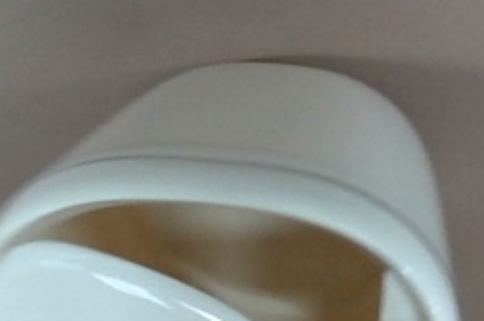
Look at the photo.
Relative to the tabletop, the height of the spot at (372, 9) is 0.00 m.
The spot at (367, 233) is 0.14 m above the tabletop.
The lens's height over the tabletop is 0.29 m.
